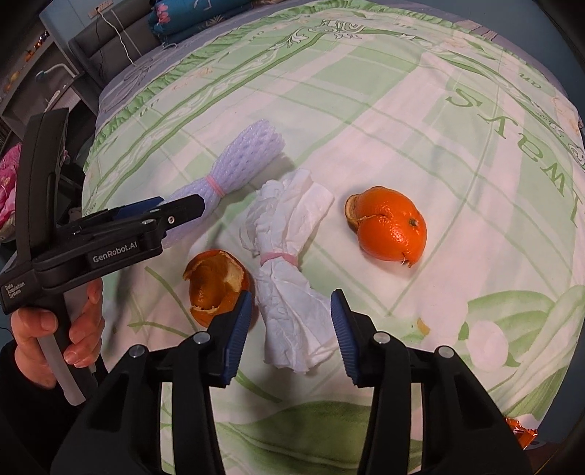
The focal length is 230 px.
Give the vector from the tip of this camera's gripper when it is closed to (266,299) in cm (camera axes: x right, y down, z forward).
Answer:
(-1.7, 0.0, 0.1)

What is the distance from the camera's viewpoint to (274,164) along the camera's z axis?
0.22m

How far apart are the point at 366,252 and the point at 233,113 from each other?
0.26 meters

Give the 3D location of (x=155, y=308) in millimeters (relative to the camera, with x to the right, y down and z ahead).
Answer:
(-129, 67, 176)

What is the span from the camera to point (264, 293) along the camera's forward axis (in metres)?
0.13

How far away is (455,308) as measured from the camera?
12.9 cm

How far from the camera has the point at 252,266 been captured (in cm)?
17.5

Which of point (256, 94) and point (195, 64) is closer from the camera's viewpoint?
point (256, 94)

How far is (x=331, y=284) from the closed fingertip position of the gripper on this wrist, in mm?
40

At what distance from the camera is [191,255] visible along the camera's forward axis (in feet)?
0.63

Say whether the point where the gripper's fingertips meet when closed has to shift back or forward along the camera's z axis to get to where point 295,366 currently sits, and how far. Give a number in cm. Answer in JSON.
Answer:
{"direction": "back", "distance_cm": 1.9}

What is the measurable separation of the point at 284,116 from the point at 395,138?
13.3 cm

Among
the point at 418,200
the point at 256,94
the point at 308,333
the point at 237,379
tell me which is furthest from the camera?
the point at 256,94

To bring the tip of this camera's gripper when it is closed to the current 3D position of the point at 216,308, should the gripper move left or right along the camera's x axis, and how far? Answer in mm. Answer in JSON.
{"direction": "left", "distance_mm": 51}

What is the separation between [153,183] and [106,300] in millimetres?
163

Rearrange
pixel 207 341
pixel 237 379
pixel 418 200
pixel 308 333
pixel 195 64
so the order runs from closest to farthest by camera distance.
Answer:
1. pixel 207 341
2. pixel 308 333
3. pixel 237 379
4. pixel 418 200
5. pixel 195 64

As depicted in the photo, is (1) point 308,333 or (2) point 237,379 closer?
(1) point 308,333

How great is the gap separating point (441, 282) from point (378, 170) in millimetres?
113

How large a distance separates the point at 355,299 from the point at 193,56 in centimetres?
82.6

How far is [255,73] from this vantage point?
0.33 m

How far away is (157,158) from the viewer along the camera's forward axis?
27.6 centimetres

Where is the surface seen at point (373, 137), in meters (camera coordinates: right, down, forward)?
(0.084, -0.103, 0.206)

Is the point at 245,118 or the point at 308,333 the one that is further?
the point at 245,118

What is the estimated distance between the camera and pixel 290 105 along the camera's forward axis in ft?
0.84

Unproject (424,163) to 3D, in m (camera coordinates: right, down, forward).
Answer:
(0.128, -0.072, 0.182)

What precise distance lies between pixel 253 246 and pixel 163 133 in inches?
11.44

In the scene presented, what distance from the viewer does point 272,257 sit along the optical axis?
0.488 feet
